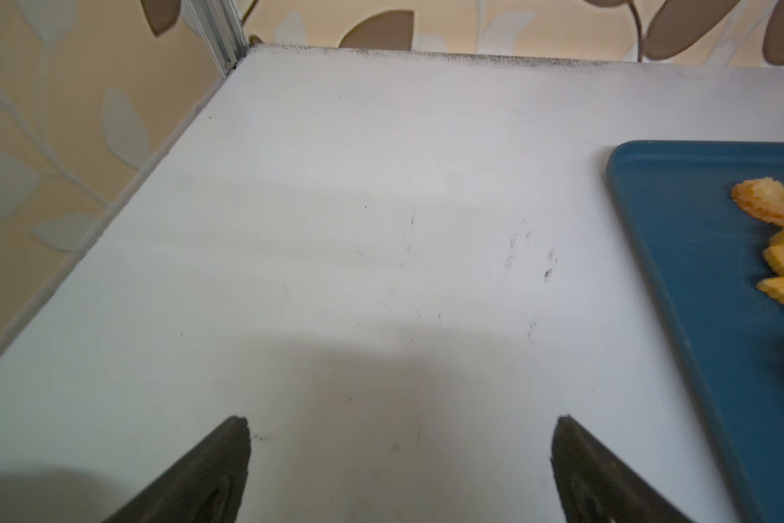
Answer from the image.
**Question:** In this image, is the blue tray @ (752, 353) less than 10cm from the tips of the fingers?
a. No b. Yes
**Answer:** a. No

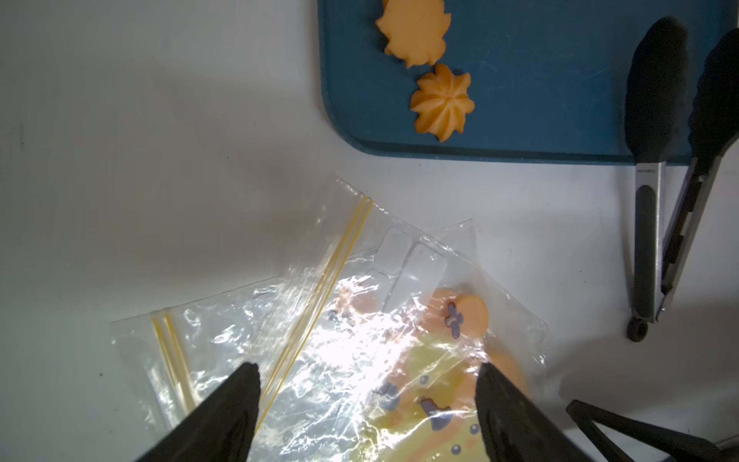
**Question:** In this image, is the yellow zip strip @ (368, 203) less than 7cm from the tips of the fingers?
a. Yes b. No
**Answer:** b. No

